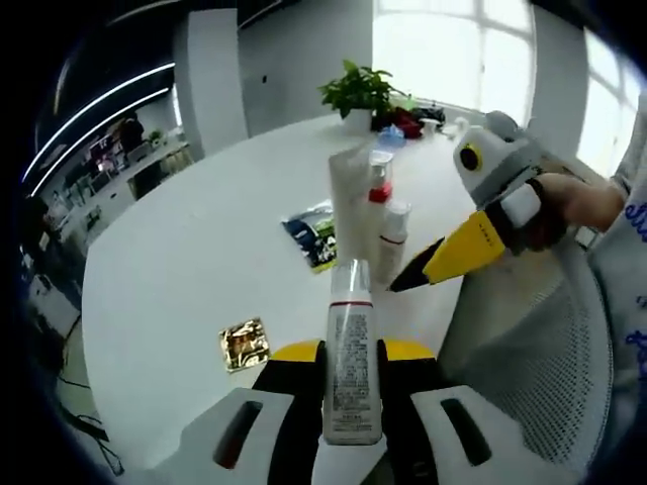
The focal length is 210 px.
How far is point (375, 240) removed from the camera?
247 mm

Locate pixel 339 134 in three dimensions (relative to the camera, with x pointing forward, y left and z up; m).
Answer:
(0.912, 0.029, 0.541)

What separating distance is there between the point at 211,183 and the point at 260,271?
483 mm

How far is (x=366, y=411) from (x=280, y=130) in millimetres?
1350

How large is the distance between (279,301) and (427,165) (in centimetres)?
60.1

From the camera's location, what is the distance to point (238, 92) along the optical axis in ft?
6.315

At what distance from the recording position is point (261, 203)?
0.462 m

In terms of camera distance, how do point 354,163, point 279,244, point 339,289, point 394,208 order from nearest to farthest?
point 339,289, point 354,163, point 394,208, point 279,244

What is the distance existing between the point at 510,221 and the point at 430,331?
0.591 ft

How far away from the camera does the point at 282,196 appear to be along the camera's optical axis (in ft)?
1.572

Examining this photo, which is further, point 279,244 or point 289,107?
point 289,107

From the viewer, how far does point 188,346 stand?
216mm

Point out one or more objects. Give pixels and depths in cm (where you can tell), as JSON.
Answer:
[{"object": "gold foil sachet", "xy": [244, 345], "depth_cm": 22.8}, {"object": "tall white tube", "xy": [350, 206], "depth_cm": 18.9}, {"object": "slim clear-capped bottle", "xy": [350, 365]}, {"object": "red-collared pump bottle", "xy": [380, 187], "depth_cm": 22.7}, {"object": "short white bottle", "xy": [393, 240], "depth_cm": 23.6}, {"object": "green-and-blue packet", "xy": [311, 229], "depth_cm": 37.8}]

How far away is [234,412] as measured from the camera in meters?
0.047

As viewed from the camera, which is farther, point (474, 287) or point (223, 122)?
point (223, 122)

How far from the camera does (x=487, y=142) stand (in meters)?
0.138

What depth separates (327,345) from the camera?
10.6cm

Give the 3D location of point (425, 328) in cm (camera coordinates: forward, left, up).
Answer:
(24.2, -9.9, -9.9)
